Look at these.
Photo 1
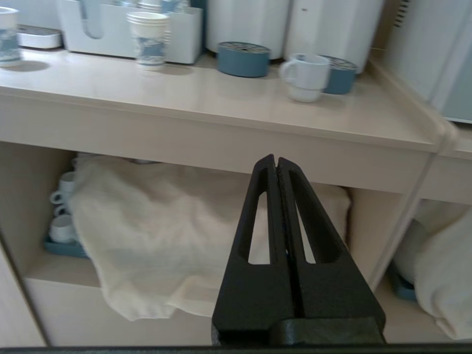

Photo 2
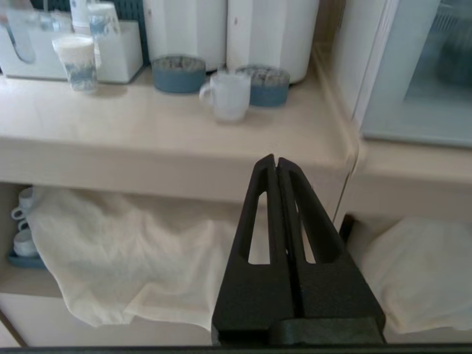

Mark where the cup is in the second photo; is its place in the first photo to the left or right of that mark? Right
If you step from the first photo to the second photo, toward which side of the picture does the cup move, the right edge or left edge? Left edge
